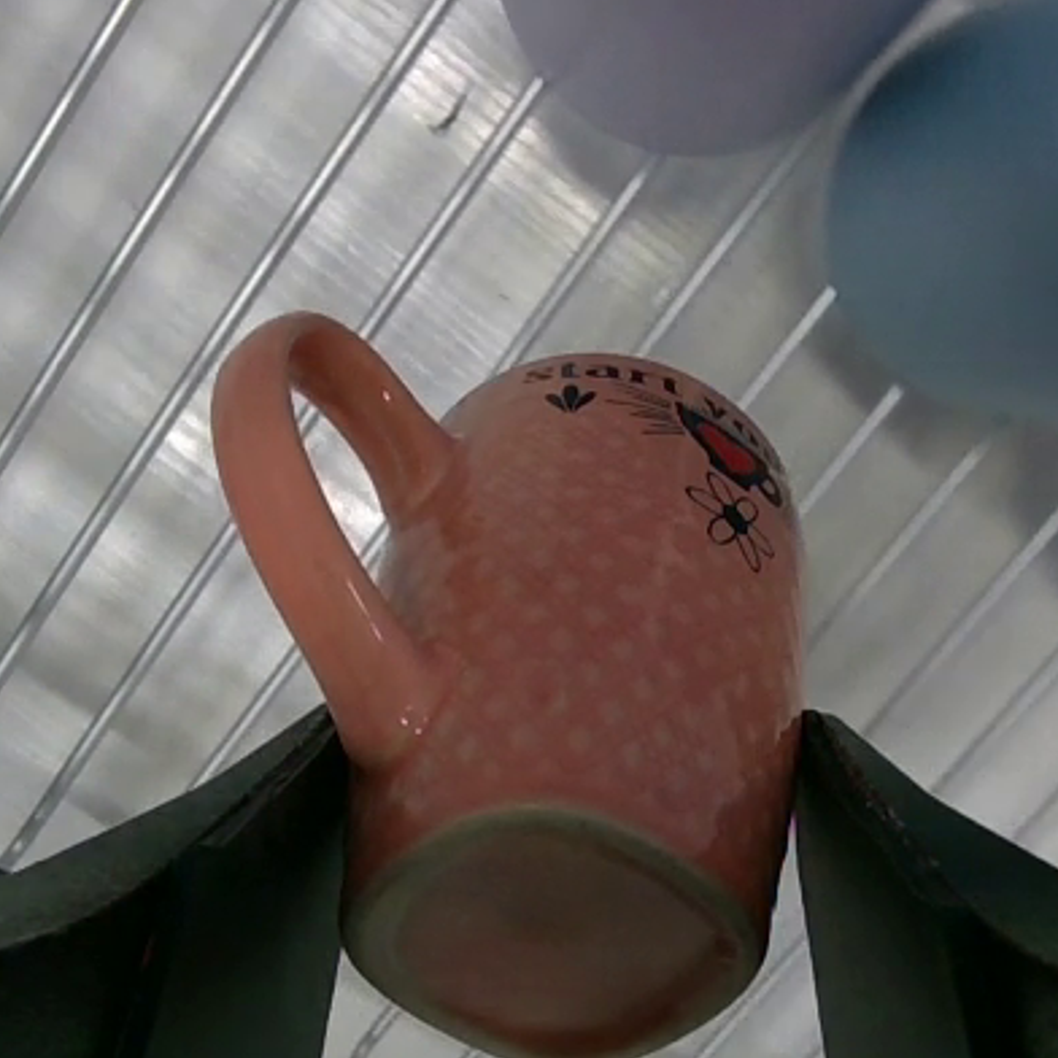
The salmon-pink mug: how long?
A) 9.2 centimeters B) 4.3 centimeters
Answer: A
I want to know how far the salmon-pink mug is from the camera.
A) 4.1 centimeters B) 6.9 centimeters C) 2.5 centimeters D) 11.4 centimeters
Answer: D
